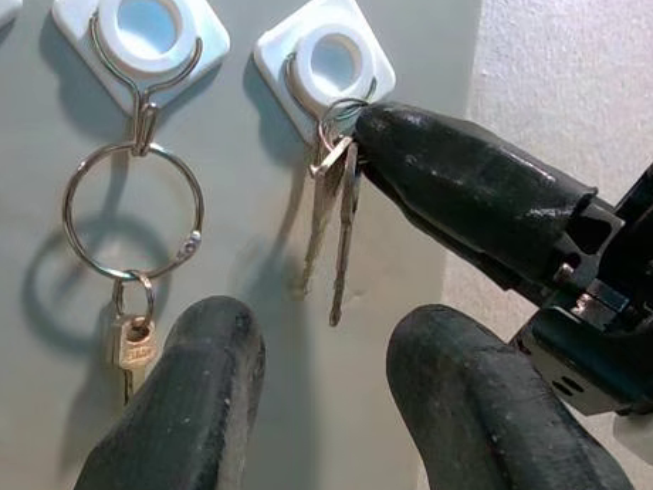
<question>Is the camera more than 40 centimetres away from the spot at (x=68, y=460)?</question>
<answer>No</answer>
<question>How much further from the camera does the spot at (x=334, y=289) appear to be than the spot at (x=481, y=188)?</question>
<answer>5.5 centimetres</answer>
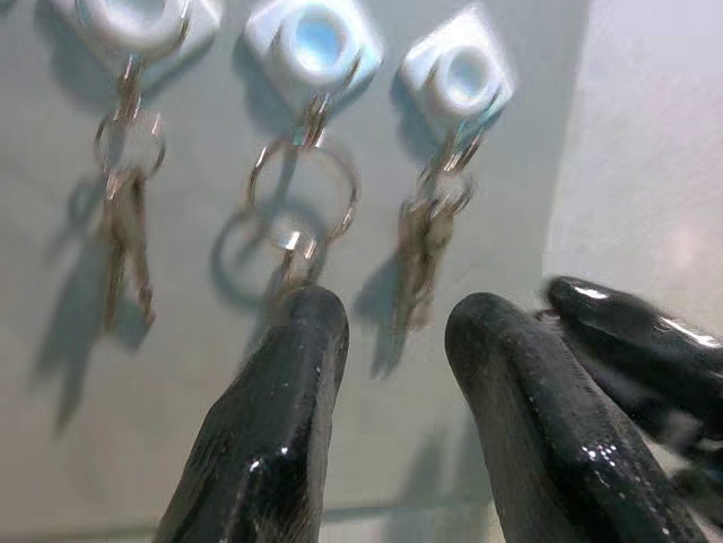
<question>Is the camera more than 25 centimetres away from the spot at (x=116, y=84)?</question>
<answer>No</answer>
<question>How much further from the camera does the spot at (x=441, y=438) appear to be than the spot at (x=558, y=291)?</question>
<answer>5.6 centimetres</answer>
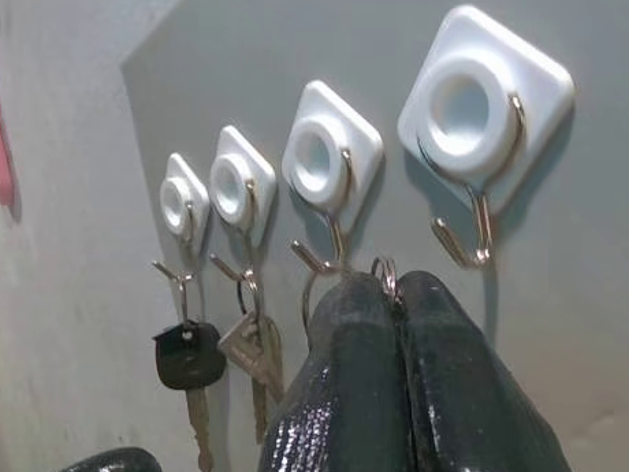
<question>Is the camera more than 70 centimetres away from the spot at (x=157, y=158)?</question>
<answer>No</answer>
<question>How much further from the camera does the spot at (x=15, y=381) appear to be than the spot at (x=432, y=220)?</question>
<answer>70.9 centimetres</answer>
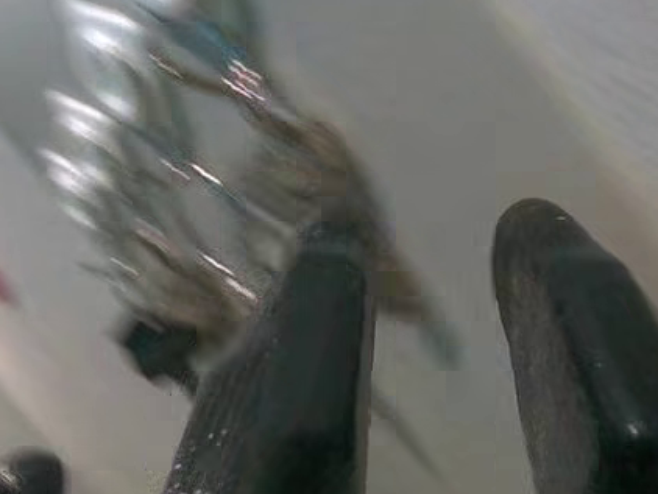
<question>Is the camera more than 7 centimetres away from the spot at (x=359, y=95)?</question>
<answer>Yes</answer>
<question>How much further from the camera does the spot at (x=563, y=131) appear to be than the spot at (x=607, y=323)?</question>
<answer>3.5 centimetres</answer>
